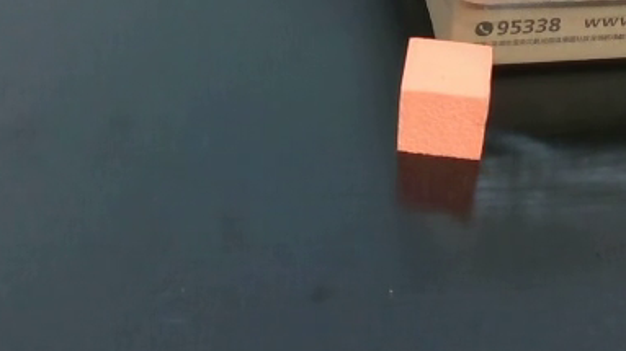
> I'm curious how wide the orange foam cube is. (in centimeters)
approximately 3.6 centimetres
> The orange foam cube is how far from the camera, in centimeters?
approximately 41.5 centimetres
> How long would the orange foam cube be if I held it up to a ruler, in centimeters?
approximately 5.1 centimetres
